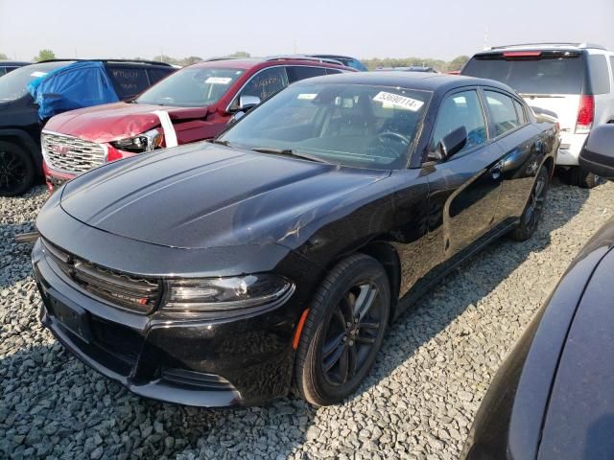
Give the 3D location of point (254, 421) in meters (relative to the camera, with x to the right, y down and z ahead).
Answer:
(-0.26, 0.94, 2.24)

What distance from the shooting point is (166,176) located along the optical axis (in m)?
2.51

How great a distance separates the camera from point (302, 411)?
91.1 inches

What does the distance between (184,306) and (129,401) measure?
0.90 metres

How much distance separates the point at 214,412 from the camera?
90.0 inches

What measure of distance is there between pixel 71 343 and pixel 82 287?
1.18ft

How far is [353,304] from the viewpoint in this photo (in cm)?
231

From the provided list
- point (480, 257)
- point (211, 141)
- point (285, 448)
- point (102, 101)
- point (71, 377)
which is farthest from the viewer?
point (102, 101)

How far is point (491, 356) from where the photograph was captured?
2822 millimetres

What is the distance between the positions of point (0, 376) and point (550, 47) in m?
7.18

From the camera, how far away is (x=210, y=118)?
16.7 ft

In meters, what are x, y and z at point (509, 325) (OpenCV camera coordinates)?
(1.41, 0.66, 3.16)

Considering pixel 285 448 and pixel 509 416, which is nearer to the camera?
pixel 509 416

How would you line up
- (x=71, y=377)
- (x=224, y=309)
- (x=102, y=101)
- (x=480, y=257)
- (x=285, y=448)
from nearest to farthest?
(x=224, y=309) → (x=285, y=448) → (x=71, y=377) → (x=480, y=257) → (x=102, y=101)

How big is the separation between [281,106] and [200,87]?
2.49 meters

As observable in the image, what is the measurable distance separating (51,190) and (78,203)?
2.90m

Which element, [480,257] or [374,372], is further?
[480,257]

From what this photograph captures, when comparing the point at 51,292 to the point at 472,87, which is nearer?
the point at 51,292

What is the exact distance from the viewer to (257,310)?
1794mm

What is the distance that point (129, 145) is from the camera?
14.4ft

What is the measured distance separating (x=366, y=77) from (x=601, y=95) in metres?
4.32

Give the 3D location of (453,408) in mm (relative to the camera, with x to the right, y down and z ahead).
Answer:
(761, 930, 2369)

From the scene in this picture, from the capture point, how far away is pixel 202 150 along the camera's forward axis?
3051 millimetres
